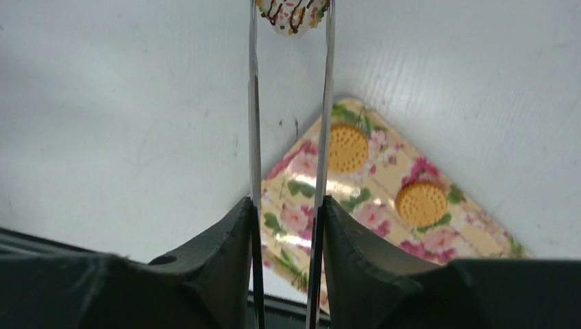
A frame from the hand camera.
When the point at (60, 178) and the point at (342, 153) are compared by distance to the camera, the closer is the point at (342, 153).
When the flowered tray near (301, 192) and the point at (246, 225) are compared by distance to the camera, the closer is the point at (246, 225).
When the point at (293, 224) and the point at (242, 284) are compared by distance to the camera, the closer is the point at (242, 284).
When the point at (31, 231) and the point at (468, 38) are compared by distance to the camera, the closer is the point at (468, 38).
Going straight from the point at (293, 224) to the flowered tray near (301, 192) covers 1.7 in.
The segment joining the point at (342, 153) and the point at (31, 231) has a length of 17.4 in.
